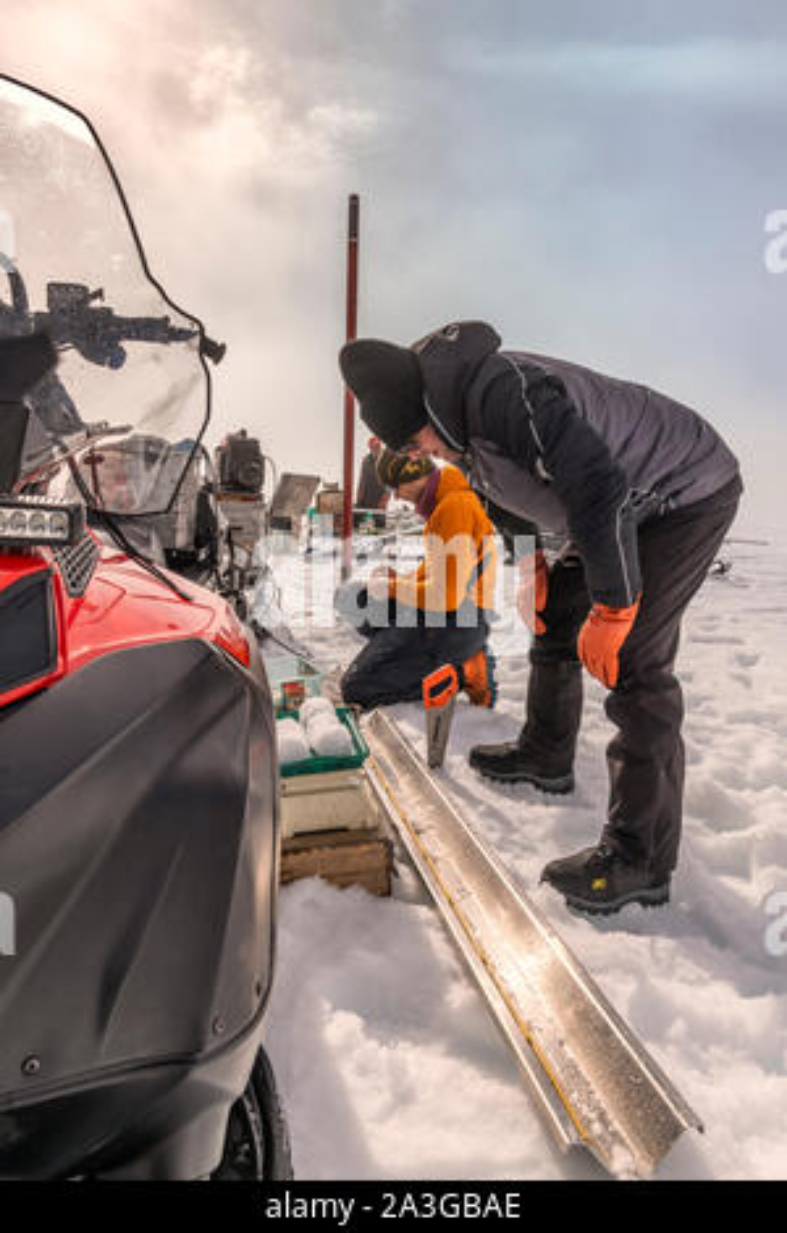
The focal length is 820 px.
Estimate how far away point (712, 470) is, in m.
1.860
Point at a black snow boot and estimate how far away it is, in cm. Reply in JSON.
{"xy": [541, 733], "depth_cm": 245.2}
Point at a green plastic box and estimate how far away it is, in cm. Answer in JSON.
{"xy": [329, 762], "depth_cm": 193.5}
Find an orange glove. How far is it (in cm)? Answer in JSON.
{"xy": [604, 641], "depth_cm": 178.1}
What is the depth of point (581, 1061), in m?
1.336
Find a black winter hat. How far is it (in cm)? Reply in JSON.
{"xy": [384, 389], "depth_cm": 181.9}
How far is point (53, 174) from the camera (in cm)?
119.2
